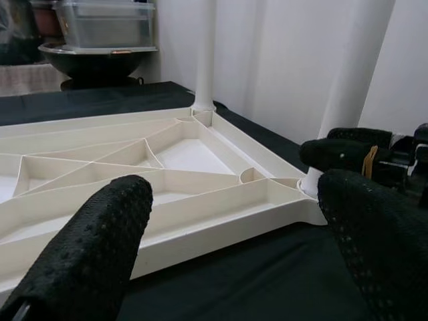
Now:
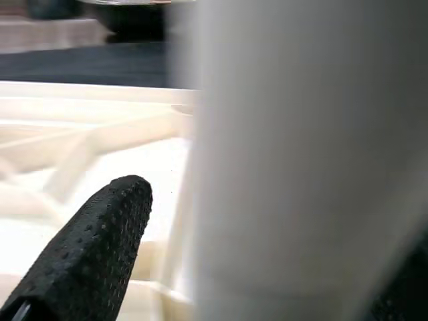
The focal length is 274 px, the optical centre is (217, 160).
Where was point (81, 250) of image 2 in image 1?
on the gripper
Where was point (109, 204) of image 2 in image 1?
on the gripper
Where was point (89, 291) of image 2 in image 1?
on the gripper
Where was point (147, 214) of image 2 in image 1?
on the gripper
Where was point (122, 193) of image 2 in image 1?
on the gripper
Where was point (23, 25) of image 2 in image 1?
out of view
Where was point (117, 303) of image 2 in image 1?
on the gripper
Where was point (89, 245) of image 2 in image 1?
on the gripper
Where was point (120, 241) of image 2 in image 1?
on the gripper
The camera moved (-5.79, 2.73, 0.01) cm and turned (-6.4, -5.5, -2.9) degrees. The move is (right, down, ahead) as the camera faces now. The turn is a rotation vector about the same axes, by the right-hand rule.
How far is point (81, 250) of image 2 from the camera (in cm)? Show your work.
Match in image 1: it moves with the camera, so can't triangulate
Depth by eye ≈ 5.8 cm
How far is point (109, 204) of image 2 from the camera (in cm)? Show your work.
Match in image 1: it moves with the camera, so can't triangulate
Depth by eye ≈ 7.2 cm
